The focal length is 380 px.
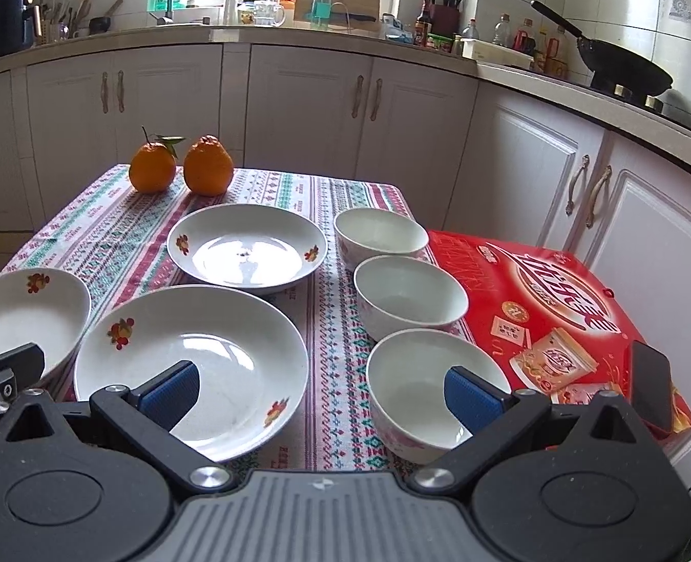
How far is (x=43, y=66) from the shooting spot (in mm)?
832

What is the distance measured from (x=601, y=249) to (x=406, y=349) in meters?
0.631

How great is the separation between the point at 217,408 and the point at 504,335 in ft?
1.073

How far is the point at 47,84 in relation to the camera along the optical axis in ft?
2.872

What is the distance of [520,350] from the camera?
403mm

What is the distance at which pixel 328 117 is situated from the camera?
115.7 centimetres

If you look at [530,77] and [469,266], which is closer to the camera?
[469,266]

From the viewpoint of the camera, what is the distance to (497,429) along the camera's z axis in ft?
0.242

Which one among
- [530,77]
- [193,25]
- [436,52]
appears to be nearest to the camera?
[530,77]

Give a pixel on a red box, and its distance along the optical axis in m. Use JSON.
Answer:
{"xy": [551, 312], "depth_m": 0.475}

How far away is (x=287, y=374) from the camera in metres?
0.287

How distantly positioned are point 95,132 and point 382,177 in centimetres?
103.0

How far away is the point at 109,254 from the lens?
406 millimetres

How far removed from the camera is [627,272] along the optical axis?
59.5cm

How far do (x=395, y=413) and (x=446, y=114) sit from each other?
1.168m

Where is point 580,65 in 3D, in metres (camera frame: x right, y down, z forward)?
(0.971, -0.864, 1.148)

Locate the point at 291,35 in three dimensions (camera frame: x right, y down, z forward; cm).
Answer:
(-15.1, -72.9, 95.6)

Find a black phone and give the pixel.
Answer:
(651, 388)

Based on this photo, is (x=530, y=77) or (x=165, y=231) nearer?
(x=165, y=231)
